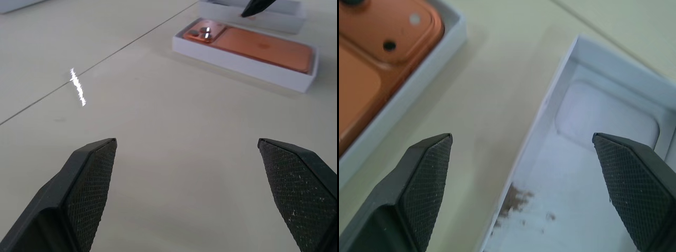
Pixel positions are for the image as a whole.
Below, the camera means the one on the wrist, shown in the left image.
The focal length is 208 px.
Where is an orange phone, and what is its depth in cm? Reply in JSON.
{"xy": [254, 46], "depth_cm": 26.9}
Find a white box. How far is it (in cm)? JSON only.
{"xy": [247, 66], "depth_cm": 25.3}
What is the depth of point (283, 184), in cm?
8.1
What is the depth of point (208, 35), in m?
0.28
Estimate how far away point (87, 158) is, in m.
0.07
